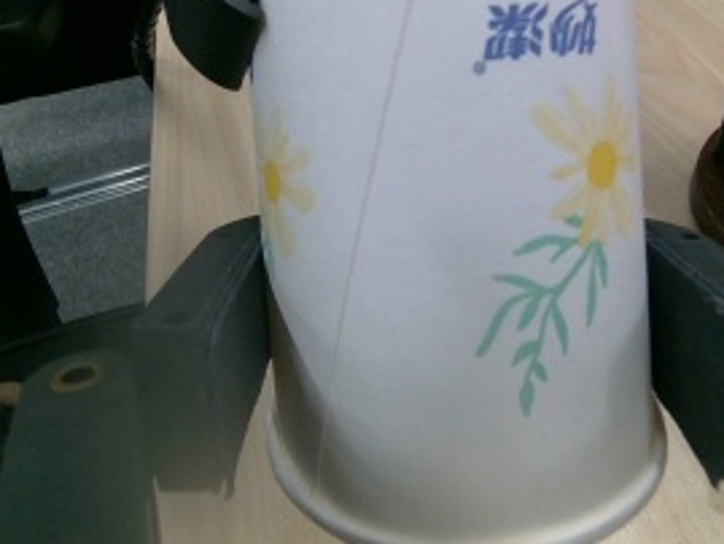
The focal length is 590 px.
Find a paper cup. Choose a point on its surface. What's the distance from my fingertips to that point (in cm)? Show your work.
Where the fingertips would meet: at (442, 264), depth ≈ 11.2 cm
Paper cup: at (466, 429), depth ≈ 6.2 cm
Ahead = object depth − fingertip depth = 6.2 − 11.2 = -5.0 cm
Right of the fingertips ≈ -0.1 cm
Down from the fingertips ≈ 1.4 cm
Straight-line distance = √(ahead² + right² + down²) = √((-5.0)² + (-0.1)² + 1.4²) = 5.2 cm
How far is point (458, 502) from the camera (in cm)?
6.4
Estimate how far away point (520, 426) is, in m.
0.06
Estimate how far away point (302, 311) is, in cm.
6.9
